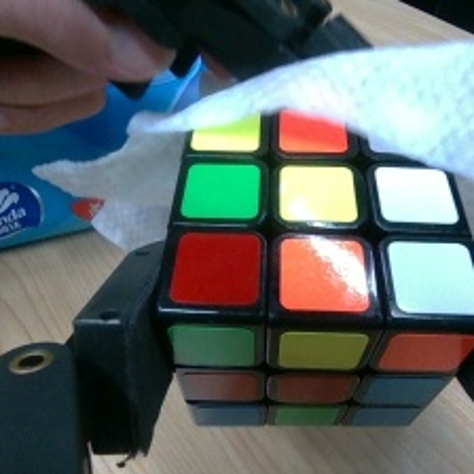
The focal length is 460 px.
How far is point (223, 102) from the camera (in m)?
0.099
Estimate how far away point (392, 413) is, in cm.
9.2
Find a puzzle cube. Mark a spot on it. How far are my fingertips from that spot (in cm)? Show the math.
Where the fingertips would meet: pixel (300, 280), depth ~ 11.2 cm
Puzzle cube: pixel (320, 263), depth ~ 7.0 cm
Forward = object depth - fingertip depth = 7.0 - 11.2 = -4.2 cm
Right of the fingertips ~ 0.0 cm
Down from the fingertips ~ -0.5 cm
Straight-line distance = sqrt(forward**2 + right**2 + down**2) = sqrt((-4.2)**2 + 0.0**2 + (-0.5)**2) = 4.2 cm
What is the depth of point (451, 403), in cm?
19.3
